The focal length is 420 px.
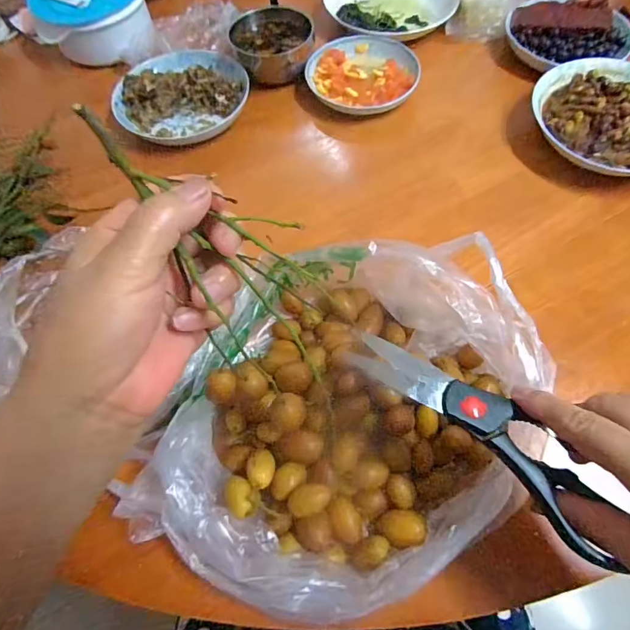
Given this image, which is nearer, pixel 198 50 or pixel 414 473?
pixel 414 473

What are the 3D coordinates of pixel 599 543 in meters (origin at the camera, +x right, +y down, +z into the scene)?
(0.150, 0.119, 0.214)

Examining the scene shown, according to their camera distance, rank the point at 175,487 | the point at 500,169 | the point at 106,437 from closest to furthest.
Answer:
1. the point at 106,437
2. the point at 175,487
3. the point at 500,169

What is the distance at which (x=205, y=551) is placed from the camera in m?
0.306

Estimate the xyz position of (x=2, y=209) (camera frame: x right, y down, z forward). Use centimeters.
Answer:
(-33.2, -11.5, 47.9)

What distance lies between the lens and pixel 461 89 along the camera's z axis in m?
0.562

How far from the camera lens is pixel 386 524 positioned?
0.326m

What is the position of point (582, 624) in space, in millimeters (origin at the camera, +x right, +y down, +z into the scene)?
(515, 590, 790)

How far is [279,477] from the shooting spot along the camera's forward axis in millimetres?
334

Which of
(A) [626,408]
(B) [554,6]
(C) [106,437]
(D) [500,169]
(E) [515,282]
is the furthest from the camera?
(B) [554,6]

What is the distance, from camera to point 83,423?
189 mm

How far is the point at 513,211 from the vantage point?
460mm

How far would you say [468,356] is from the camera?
0.378 meters

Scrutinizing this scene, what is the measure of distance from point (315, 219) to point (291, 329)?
0.499ft

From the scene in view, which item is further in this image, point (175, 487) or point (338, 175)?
point (338, 175)

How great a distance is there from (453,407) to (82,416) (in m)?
0.192

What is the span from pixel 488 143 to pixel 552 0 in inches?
11.43

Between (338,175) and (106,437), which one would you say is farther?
(338,175)

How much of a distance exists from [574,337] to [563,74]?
1.194 feet

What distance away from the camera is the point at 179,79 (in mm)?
572

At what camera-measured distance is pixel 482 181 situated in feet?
1.582

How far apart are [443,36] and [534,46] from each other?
134 mm

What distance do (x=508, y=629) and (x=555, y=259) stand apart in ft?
1.372
